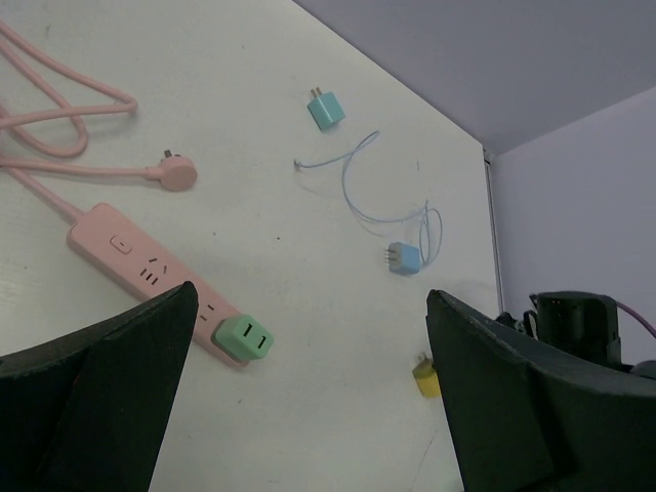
1. Does the strip at [124, 251] fall at a range of less than 16 centimetres from the camera?
no
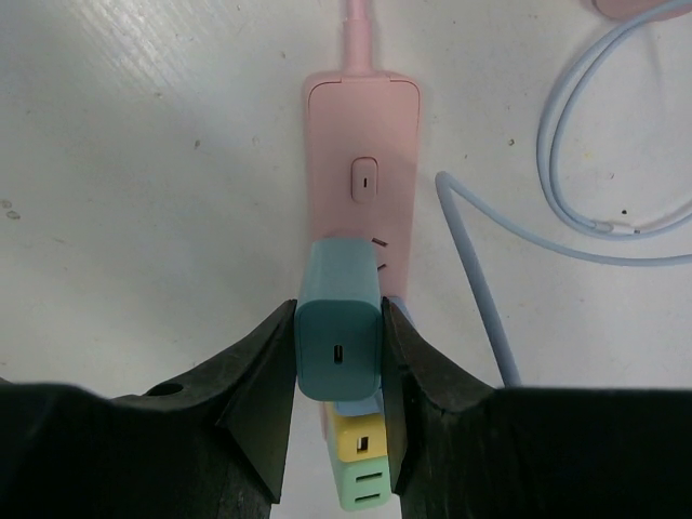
2. Does point [363, 243] fall at a range of less than 40 centimetres from the camera?
yes
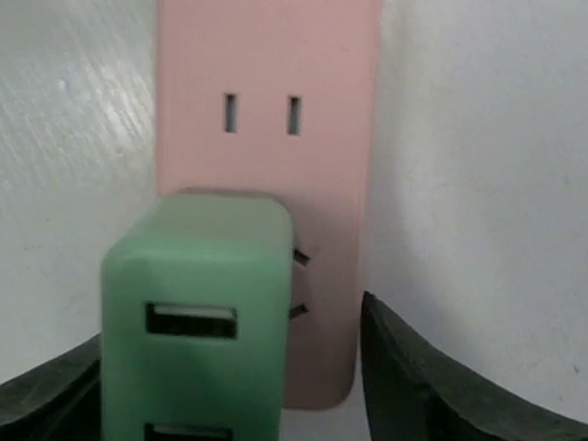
3. Does the green two-port USB plug at [199, 345] fall at a range of less than 18 centimetres from the camera?
yes
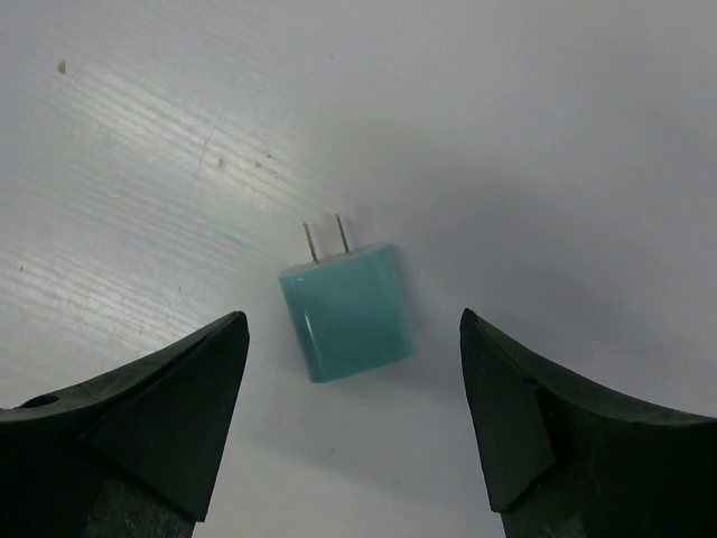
4. Does the plug at [345, 312] fall at a range of less than 40 centimetres from the camera?
yes
